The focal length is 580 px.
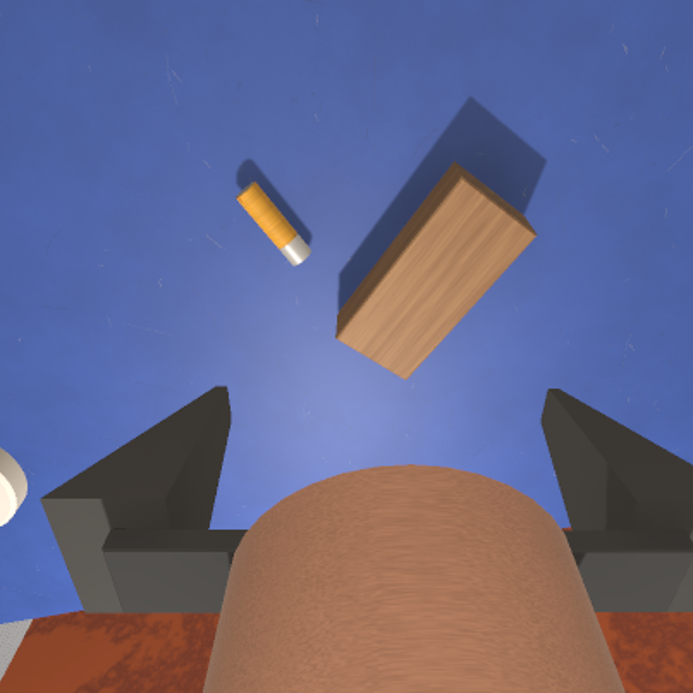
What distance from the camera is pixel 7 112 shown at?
32.1 centimetres

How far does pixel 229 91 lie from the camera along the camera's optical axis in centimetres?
31.2

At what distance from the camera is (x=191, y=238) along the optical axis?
35.3 centimetres

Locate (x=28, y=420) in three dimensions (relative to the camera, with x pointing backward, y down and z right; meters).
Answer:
(-0.429, 0.054, -0.230)

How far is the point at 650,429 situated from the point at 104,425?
0.401m

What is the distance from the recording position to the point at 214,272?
36.4cm

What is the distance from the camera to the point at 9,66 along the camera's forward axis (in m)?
0.309

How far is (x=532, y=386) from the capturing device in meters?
0.401

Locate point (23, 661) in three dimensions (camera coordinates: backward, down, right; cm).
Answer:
(-77.0, 41.8, -42.8)

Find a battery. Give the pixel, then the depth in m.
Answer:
[274, 224], 0.333 m

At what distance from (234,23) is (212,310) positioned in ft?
0.530

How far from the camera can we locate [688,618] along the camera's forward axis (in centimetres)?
57.4

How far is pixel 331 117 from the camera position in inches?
12.44

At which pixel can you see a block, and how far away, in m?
(434, 272), 0.324 m
